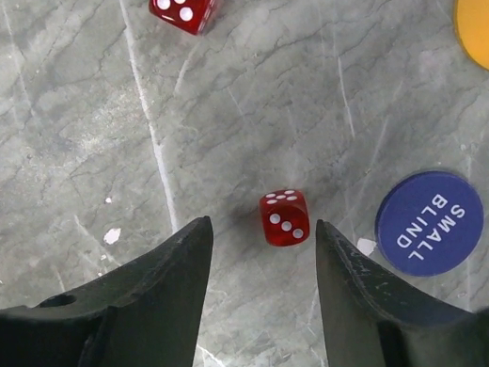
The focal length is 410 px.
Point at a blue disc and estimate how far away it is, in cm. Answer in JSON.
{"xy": [428, 224], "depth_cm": 17.4}
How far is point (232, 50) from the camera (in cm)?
15.1
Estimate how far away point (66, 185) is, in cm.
15.8
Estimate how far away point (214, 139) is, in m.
0.16
